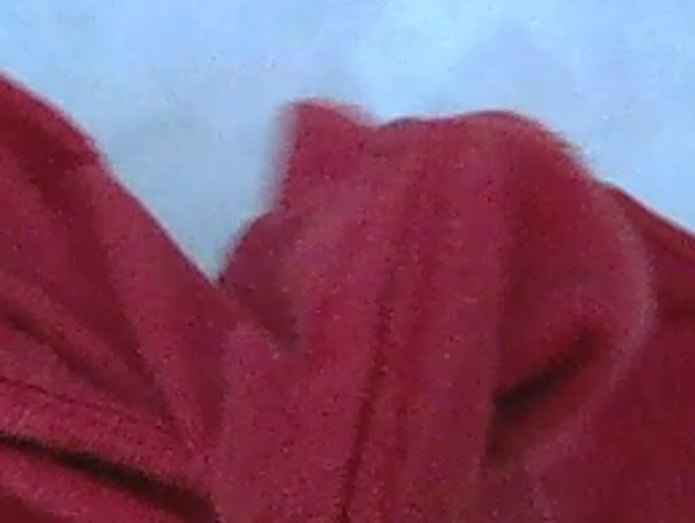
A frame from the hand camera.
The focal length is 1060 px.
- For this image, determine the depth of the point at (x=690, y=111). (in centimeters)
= 35.1
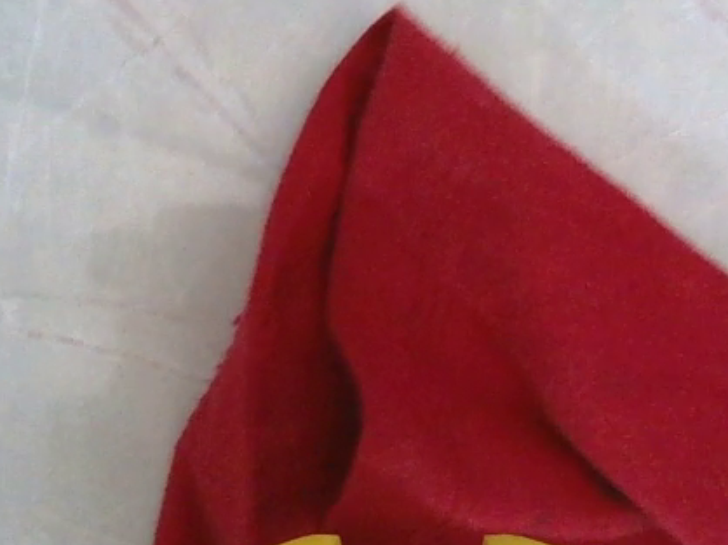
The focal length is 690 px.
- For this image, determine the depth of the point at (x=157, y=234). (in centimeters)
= 12.3
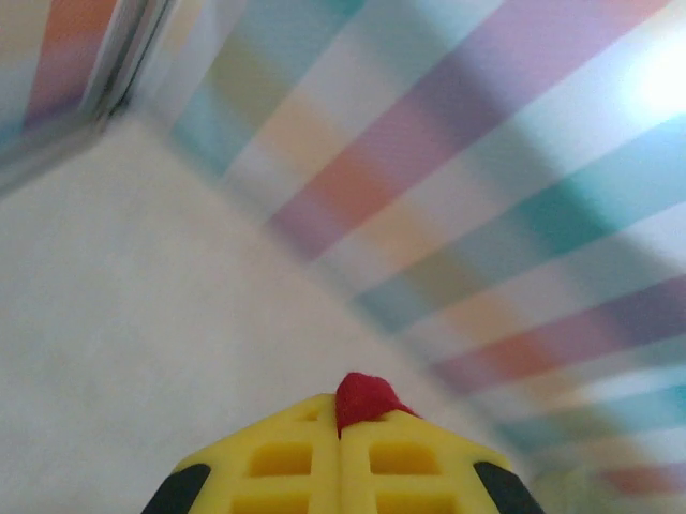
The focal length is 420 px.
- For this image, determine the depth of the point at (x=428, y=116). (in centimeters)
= 44.0
